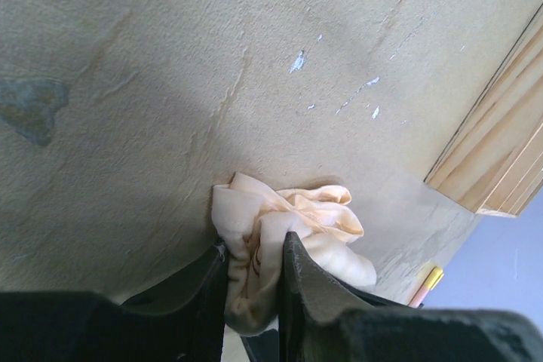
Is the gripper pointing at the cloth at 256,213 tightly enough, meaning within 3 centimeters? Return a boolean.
True
